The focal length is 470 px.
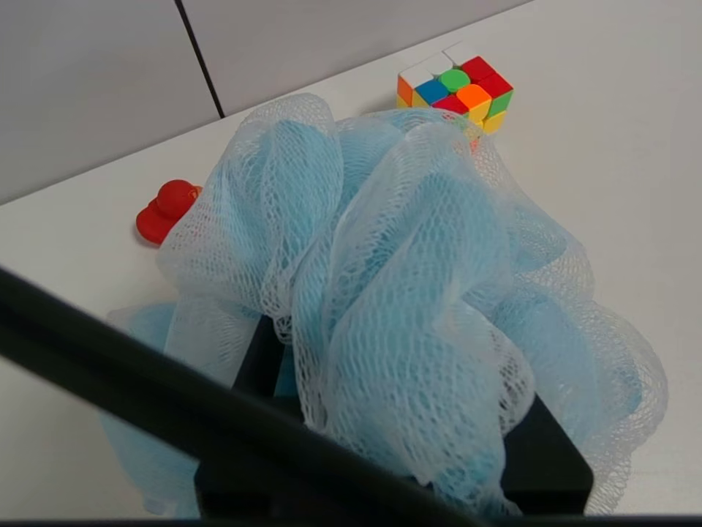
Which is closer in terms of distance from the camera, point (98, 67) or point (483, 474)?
point (483, 474)

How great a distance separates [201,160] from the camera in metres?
0.377

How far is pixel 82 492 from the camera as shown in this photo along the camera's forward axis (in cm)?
27.2

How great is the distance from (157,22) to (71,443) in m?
0.279

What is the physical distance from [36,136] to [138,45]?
0.346ft

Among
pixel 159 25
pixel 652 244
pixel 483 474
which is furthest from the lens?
pixel 652 244

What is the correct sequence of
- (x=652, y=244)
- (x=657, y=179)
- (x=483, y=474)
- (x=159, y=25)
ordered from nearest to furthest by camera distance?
(x=483, y=474)
(x=159, y=25)
(x=652, y=244)
(x=657, y=179)

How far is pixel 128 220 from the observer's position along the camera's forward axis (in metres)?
0.355

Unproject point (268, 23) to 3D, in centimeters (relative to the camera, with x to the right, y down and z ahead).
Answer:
(-6.1, -17.5, 34.2)

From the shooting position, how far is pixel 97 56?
0.999 ft

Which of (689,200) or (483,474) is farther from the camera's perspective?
(689,200)

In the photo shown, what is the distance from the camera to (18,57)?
0.282 meters

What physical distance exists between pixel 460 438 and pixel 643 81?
16.42 inches

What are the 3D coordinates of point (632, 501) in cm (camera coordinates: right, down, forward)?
(15.2, 12.9, 26.3)

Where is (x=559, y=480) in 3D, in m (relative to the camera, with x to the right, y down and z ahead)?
(0.035, 0.037, 0.081)

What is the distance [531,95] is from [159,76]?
29.1cm

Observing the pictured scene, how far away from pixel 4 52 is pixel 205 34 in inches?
4.97

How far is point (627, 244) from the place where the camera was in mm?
330

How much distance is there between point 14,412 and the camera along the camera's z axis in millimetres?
294

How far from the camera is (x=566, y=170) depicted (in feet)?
1.175

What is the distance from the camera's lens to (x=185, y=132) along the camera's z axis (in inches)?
15.44

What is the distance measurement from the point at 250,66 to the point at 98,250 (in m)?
0.185
